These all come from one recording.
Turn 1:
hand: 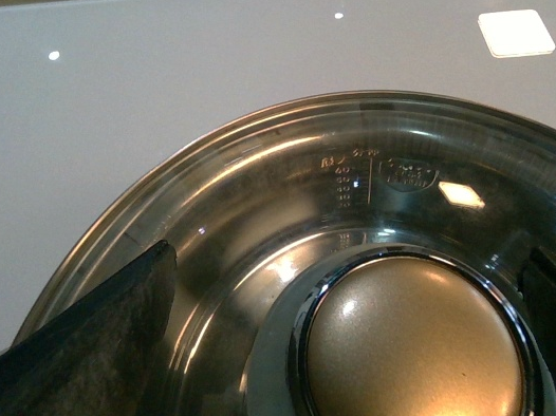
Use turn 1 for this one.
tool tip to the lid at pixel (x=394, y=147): 0.106 m.
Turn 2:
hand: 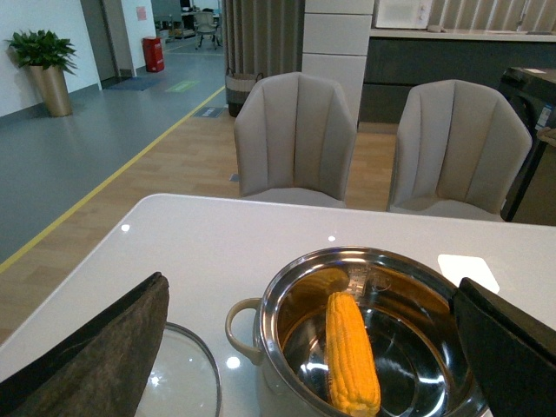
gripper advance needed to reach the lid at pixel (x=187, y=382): 0.203 m.
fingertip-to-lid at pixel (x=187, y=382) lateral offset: Left: 0.126 m.
